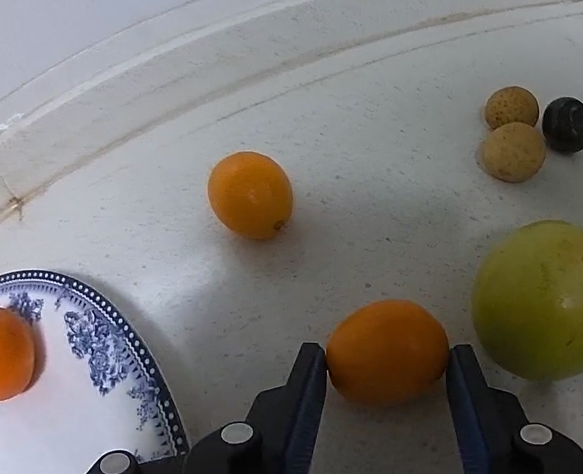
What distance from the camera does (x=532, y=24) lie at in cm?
27.6

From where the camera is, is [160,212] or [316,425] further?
[160,212]

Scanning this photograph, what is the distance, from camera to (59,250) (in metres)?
0.196

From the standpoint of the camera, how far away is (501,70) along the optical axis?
0.756 ft

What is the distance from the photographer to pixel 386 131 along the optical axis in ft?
0.667

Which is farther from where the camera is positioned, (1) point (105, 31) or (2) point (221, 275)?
(1) point (105, 31)

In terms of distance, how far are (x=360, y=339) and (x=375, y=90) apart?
168mm

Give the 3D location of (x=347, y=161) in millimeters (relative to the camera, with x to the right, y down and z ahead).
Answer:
(25, -35, 194)

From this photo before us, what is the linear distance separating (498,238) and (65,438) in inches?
7.24

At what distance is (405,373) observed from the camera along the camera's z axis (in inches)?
4.06

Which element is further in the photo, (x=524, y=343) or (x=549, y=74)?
(x=549, y=74)

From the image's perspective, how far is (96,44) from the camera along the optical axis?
0.691 feet

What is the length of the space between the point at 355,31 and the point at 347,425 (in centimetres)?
24.8

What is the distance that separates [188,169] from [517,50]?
236 millimetres

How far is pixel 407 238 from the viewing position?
15.9cm

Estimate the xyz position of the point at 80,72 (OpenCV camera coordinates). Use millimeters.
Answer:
(-131, -96, 216)

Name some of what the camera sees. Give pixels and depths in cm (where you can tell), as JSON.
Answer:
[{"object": "blue-patterned plate", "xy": [16, 469]}, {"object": "large green fruit", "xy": [548, 300], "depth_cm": 9.1}, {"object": "small orange", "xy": [389, 353], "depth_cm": 10.4}, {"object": "dark round fruit", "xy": [566, 124], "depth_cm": 16.0}]

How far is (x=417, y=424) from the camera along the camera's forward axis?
113mm
